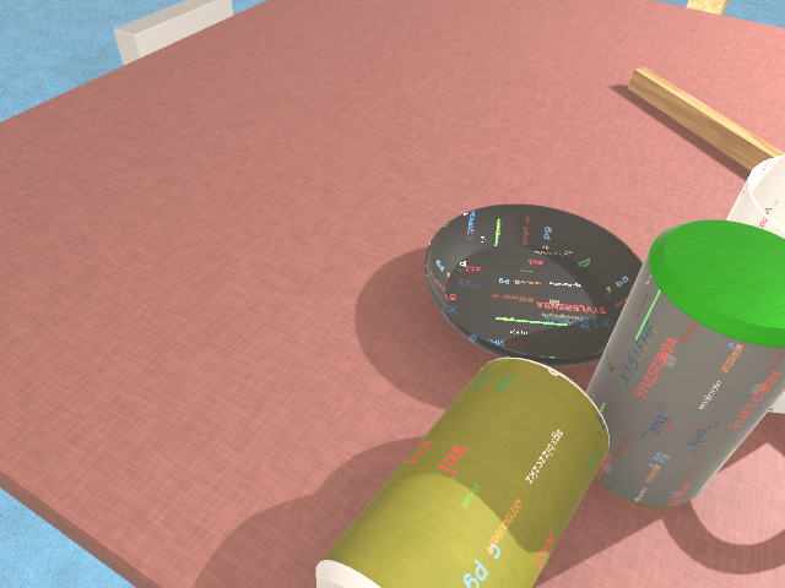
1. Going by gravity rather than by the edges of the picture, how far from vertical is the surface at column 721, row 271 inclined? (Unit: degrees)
90
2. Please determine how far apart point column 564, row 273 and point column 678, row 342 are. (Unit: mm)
173
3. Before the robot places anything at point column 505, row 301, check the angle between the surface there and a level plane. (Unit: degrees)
0
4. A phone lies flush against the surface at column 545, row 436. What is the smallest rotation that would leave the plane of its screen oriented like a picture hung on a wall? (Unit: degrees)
70
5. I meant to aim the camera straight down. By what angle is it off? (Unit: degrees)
45
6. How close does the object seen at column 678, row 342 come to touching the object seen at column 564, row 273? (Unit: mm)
7
